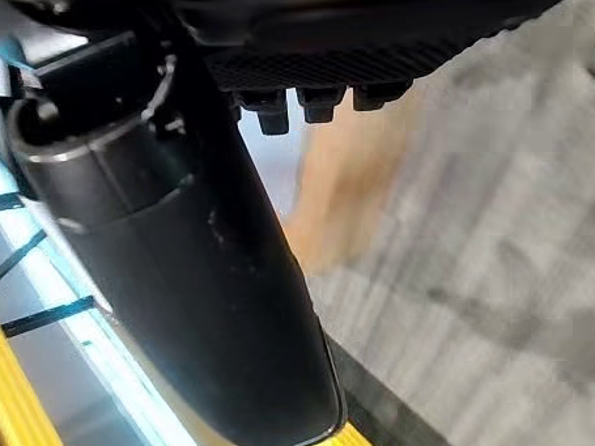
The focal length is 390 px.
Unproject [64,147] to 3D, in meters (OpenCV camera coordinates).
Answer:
(-0.036, -0.012, 0.060)

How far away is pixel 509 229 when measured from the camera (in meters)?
0.627

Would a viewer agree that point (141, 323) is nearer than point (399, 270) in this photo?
Yes

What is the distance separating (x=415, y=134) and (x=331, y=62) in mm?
665

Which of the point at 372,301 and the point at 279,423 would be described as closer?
the point at 279,423

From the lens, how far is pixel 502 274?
64.7 centimetres

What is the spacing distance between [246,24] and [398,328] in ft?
2.635

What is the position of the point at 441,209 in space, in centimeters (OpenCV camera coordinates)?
(24.7, -2.2, 69.2)

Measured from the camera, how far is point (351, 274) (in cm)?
85.8

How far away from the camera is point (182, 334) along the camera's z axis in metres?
0.080

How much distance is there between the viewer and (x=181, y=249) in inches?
2.85

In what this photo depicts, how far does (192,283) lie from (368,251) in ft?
2.488

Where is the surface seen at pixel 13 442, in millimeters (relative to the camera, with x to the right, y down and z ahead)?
(-379, 293, 504)

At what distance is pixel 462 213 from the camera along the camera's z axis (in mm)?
669

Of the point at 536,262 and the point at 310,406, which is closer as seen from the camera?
the point at 310,406

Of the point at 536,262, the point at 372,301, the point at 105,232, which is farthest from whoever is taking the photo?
the point at 372,301

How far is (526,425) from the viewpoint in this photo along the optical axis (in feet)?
2.162

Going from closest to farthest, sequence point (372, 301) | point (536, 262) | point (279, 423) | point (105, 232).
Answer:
point (105, 232)
point (279, 423)
point (536, 262)
point (372, 301)

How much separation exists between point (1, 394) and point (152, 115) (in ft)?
2.233

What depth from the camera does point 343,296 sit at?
2.902 ft

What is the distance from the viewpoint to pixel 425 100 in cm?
67.3

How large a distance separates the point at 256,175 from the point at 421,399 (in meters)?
0.824

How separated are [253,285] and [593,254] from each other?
0.640 meters
